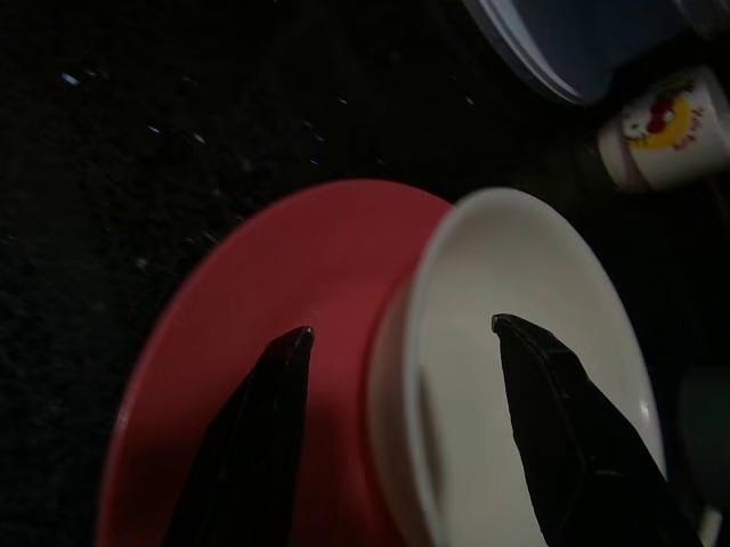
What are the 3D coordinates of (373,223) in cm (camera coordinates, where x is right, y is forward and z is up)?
(0.3, 17.8, 1.6)

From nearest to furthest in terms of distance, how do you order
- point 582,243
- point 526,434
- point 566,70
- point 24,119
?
point 526,434 → point 24,119 → point 582,243 → point 566,70

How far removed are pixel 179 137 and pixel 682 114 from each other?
365mm

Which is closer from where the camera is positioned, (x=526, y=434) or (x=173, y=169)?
(x=526, y=434)

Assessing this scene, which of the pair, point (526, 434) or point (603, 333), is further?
point (603, 333)

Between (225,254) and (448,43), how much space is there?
0.736 ft

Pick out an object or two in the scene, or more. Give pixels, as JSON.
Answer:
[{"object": "white bowl", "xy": [469, 388]}]

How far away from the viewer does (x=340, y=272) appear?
0.555ft

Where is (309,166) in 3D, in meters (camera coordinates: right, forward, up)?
(-0.022, 0.182, 0.039)

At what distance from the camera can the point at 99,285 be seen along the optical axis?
0.404ft

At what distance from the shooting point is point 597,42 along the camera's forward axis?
366 mm

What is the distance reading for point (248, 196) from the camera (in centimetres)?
16.1

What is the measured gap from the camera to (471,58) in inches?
11.77

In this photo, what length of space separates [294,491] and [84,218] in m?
0.093

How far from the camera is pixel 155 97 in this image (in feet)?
0.489

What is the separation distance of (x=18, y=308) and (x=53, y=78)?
2.65 inches

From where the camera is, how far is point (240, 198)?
15.8 cm

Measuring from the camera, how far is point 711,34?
293mm
